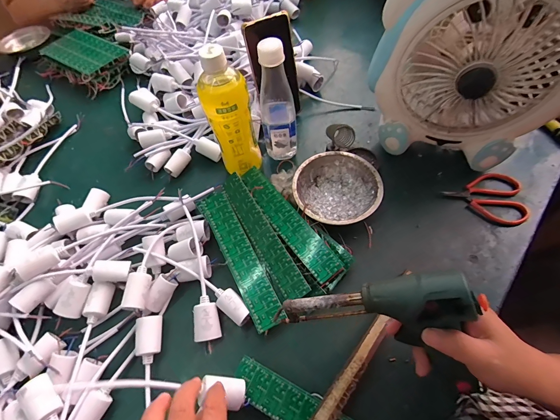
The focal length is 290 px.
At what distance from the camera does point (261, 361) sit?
14.02 inches

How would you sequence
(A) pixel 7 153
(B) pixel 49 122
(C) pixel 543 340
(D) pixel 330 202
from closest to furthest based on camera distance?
1. (D) pixel 330 202
2. (A) pixel 7 153
3. (B) pixel 49 122
4. (C) pixel 543 340

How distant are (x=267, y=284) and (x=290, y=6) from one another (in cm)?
68.7

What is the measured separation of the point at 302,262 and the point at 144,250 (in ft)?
0.708

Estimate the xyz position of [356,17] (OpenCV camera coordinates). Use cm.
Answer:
(21.2, -53.4, 80.9)

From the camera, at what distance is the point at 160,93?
0.600 meters

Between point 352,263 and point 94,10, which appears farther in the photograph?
point 94,10

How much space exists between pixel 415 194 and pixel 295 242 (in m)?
0.218

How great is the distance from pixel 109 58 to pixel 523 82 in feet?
2.462

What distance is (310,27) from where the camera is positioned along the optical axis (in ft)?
2.722

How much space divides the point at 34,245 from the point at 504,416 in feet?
2.071

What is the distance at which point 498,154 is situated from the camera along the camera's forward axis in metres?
0.431

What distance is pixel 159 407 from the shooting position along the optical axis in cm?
24.7

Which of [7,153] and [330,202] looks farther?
[7,153]

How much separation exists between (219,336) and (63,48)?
74.1 cm

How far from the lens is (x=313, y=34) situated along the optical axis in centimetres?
82.4

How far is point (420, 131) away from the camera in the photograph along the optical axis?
0.450 m

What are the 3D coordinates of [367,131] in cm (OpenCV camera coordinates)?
(15.8, -14.2, 52.6)

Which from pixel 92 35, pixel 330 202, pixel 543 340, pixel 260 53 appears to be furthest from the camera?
pixel 543 340

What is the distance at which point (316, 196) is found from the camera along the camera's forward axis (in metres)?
0.464

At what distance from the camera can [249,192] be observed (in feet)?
1.380

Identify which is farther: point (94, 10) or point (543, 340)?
point (543, 340)

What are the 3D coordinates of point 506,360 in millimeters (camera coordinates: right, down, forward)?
(189, 126, 243)
